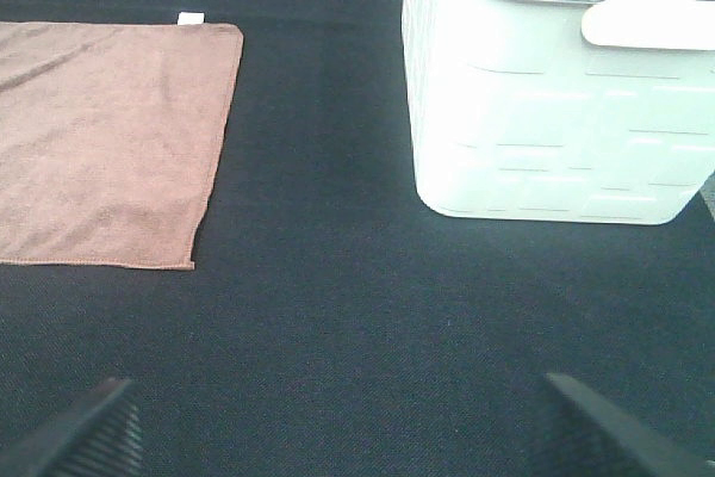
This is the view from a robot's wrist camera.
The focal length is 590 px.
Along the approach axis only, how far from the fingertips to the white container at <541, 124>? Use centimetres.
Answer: 25.7 centimetres
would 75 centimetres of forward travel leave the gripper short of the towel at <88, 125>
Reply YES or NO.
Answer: NO
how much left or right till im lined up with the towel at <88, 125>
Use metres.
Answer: 0.192 metres left
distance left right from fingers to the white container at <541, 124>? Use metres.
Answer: 0.128 metres right
